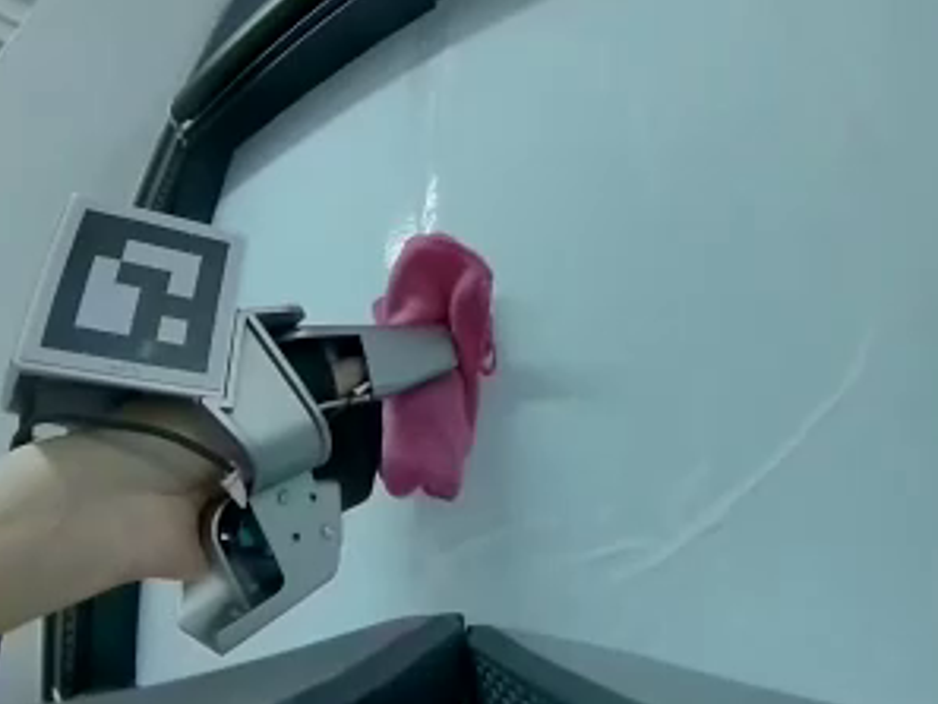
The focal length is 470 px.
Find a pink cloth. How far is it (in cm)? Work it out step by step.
Position in the image: (437, 285)
Edges: (430, 234), (441, 496)
Span in the image = √((441 − 430)² + (496 − 234)²) = 262 px
True span ≈ 13.7 cm
Depth = focal length × true span ÷ span in the image = 470 × 13.7 ÷ 262 = 24.6 cm
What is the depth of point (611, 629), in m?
0.197
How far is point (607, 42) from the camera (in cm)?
29.0
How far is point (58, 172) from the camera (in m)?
0.495
